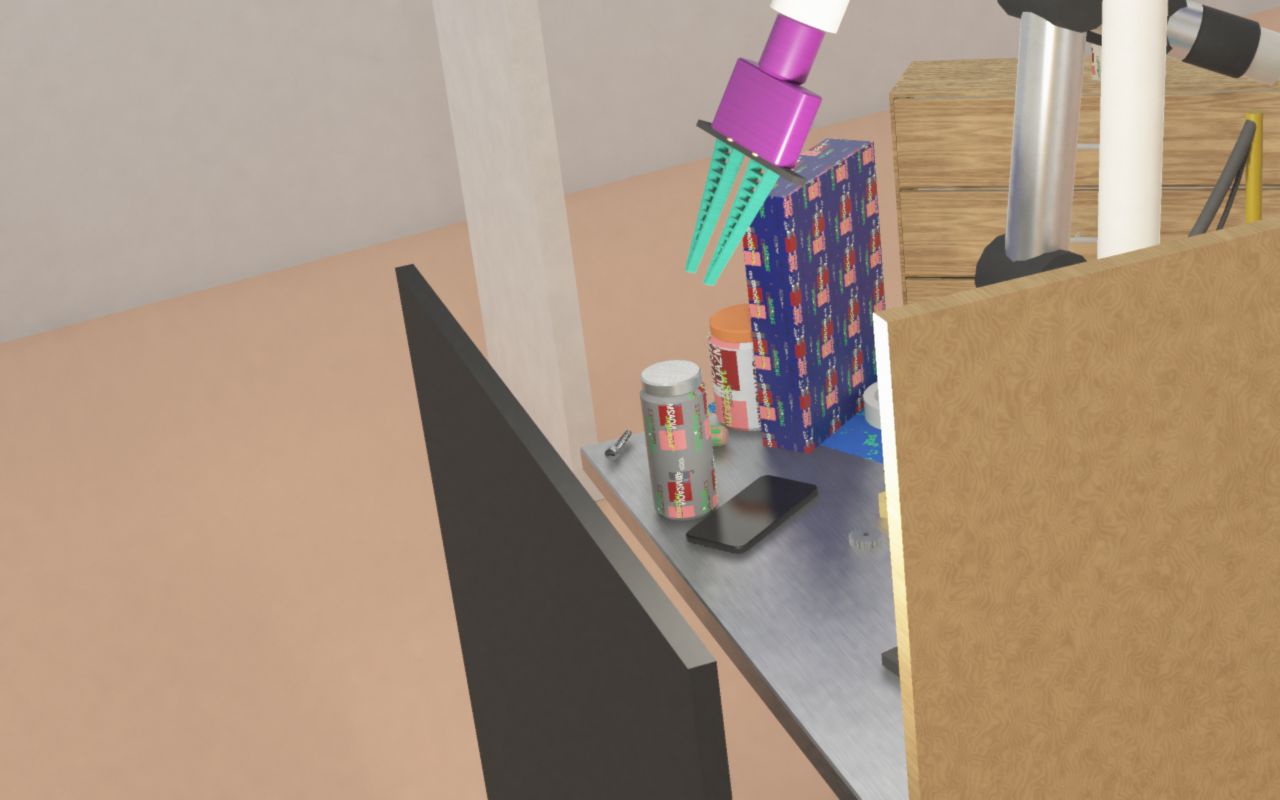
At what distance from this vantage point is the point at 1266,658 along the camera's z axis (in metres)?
1.48

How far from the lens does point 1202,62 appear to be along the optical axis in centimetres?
223.7

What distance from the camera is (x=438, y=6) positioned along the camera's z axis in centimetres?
404.2

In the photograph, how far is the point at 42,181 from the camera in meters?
5.02

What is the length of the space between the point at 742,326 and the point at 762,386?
75mm

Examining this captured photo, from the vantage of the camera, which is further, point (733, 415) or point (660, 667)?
point (733, 415)

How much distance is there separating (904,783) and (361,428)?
2879mm

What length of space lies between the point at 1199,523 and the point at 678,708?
1.271 feet

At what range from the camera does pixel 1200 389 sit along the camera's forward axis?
1.37 m

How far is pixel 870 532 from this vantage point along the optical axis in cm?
196.5

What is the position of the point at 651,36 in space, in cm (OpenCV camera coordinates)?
(3.2, -101.4, 564.2)

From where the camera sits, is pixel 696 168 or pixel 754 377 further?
pixel 696 168

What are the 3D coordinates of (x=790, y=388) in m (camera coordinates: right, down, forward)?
(0.159, -0.012, 2.134)

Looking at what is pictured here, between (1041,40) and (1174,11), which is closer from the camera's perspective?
(1041,40)

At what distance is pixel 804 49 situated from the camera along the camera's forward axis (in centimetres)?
157.2

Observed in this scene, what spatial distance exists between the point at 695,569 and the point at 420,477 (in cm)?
219.3

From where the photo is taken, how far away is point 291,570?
3.78 meters
